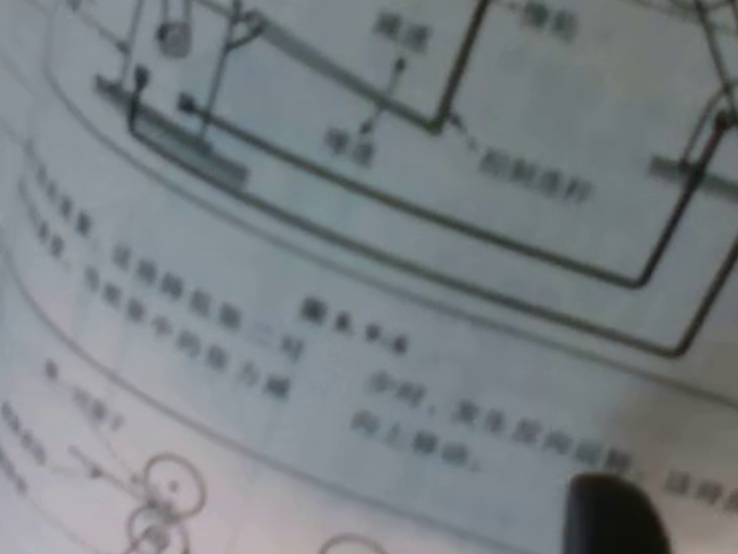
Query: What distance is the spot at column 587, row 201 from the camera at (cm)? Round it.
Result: 13 cm
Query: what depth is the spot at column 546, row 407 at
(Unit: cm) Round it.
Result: 14 cm
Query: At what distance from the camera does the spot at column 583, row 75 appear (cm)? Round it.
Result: 13 cm
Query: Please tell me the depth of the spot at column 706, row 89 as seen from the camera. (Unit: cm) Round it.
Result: 12 cm
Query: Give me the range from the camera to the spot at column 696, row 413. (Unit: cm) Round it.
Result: 14 cm
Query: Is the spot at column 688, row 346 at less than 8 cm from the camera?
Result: nope
